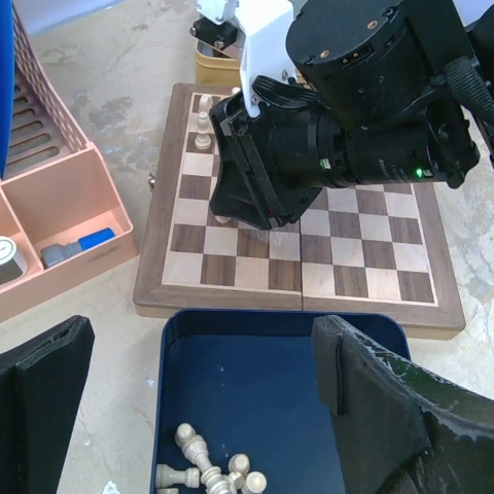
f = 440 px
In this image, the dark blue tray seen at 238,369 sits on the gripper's right.
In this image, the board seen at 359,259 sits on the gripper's right.
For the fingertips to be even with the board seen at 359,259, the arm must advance nineteen centimetres.
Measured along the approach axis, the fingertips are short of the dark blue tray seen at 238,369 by nine centimetres.
